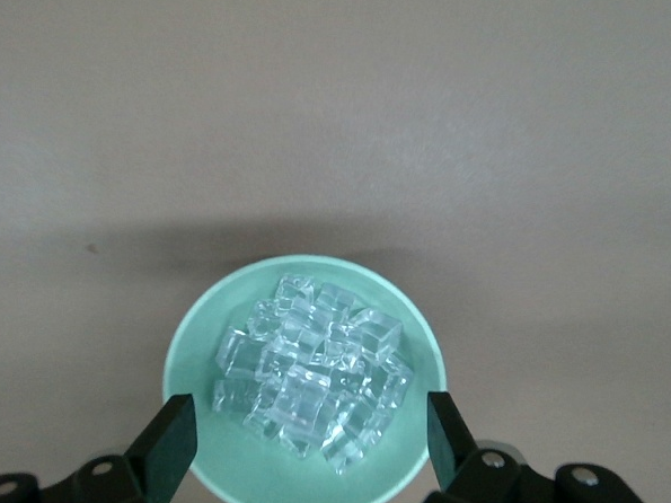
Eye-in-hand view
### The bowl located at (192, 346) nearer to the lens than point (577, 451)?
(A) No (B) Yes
B

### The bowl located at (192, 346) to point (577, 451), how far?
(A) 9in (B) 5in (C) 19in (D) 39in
A

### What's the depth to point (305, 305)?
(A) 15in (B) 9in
B

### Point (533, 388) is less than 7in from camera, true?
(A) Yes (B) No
B

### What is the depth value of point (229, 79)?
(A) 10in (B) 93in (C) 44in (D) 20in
A

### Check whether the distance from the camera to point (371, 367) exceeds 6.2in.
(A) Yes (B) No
A

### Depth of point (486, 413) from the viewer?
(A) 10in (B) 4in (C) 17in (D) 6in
A

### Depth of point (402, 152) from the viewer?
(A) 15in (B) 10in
B

